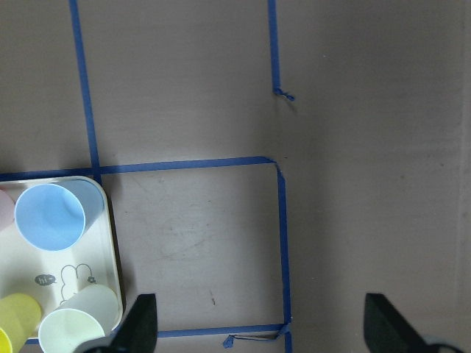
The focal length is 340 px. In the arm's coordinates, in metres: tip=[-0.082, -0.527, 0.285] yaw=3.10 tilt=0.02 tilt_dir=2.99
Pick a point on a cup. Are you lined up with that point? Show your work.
Cup: at (54, 213)
Where the gripper would land: (245, 196)
Error right in the picture ~ -0.240 m
Error up in the picture ~ -0.013 m
Picture right, in the arm's axes = (cos(yaw), sin(yaw)) = (cos(3.10), sin(3.10)) = (-0.999, 0.042)
Picture up, in the arm's axes = (-sin(yaw), cos(yaw)) = (-0.042, -0.999)
Move = error right * picture right + error up * picture up = -0.240 * (-0.999, 0.042) + (-0.013) * (-0.042, -0.999) = (0.240, 0.003) m
Goal = tip + move = (-0.082, -0.527) + (0.240, 0.003) = (0.158, -0.524) m
Distance to move = sqrt(0.240**2 + 0.003**2) = 0.240 m
Lined up (within 0.02 m)? 0.240 >= 0.02, so no
